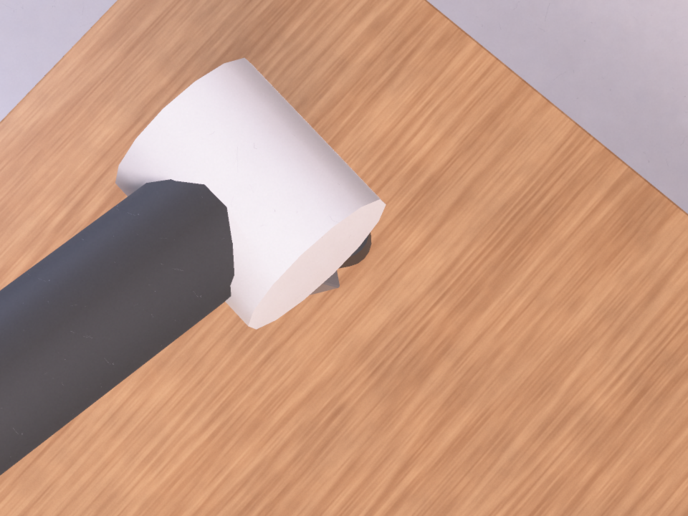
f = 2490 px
Which object, the point at [36, 434] or the point at [487, 330], has more distance to the camera?
The point at [487, 330]
Which object, the point at [89, 356] or the point at [133, 66], has more distance to the camera?
The point at [133, 66]
Guess how far the point at [168, 127] is from the lens. Give it in feet.
Approximately 4.5 feet
I want to know how far the point at [111, 349] is from the camera. Give it in feet.
Approximately 4.4 feet
does the point at [251, 146] sit further than 1.9 feet away from the lens
Yes
